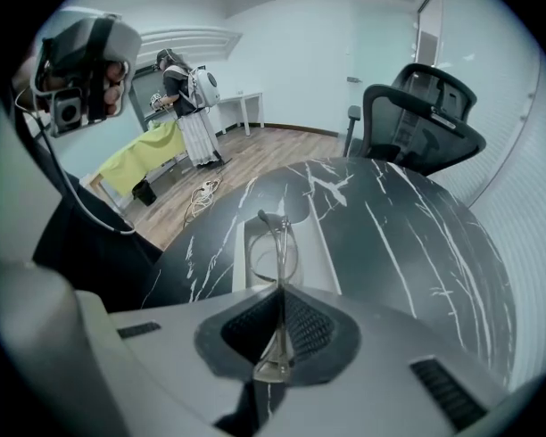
depth of the surface at x=318, y=224
Measure in centimeters. Reply in plain English. Answer: Around 17.9cm.
Depth reading at the surface at x=328, y=133 (centimeters)? Reply in plain English. Answer: Approximately 209.4cm.
Range to the surface at x=317, y=160 (centimeters)? Reply in plain English. Answer: I'd estimate 28.1cm.
